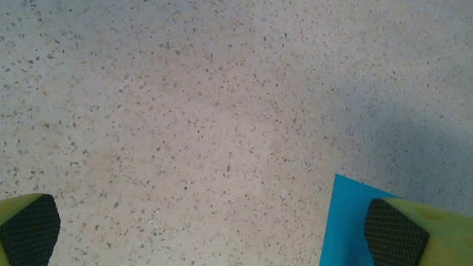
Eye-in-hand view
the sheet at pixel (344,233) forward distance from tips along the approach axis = 160 millimetres
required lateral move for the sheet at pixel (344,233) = right
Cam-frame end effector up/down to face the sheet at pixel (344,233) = down
